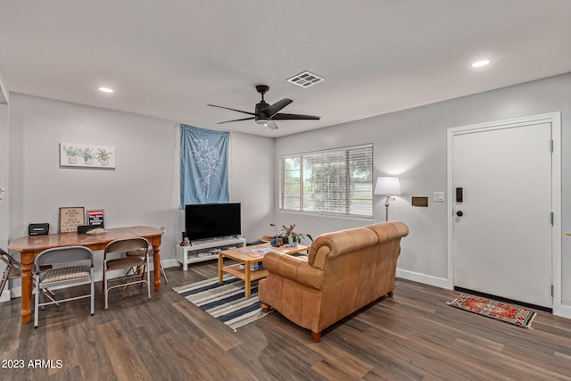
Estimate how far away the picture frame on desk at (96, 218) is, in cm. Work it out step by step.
Endpoints: (96, 209), (96, 227)
Actual span: about 26.3 cm
Span in pixels = 227 - 209 = 18 px
Focal length: about 270 px
Depth = focal length * actual span / span in pixels = 270 * 26.3 / 18 = 394.5 cm
